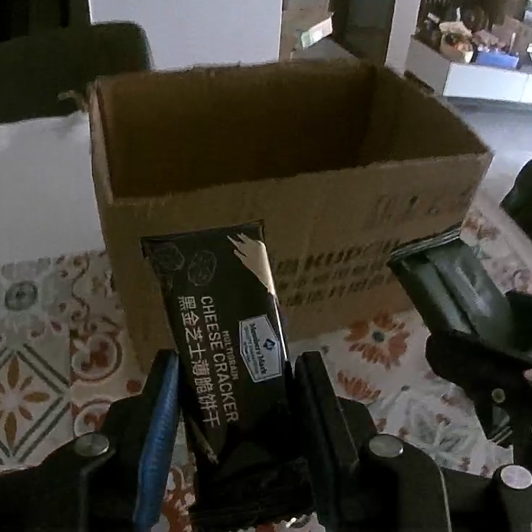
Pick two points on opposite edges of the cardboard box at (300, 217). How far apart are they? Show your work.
Real size ≈ 20.3 cm
Edge pixels: (274, 64), (320, 332)
Size in the image = √((320 − 274)² + (332 − 64)²) = 272 px
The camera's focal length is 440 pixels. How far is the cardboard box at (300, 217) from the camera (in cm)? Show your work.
Distance from the camera = focal length × real size ÷ size in the image = 440 × 20.3 ÷ 272 = 32.8 cm
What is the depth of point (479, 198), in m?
0.46
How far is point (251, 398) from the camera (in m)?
0.11
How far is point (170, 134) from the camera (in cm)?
32.5
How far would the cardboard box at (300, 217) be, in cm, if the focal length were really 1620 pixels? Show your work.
Distance from the camera = focal length × real size ÷ size in the image = 1620 × 20.3 ÷ 272 = 120.9 cm
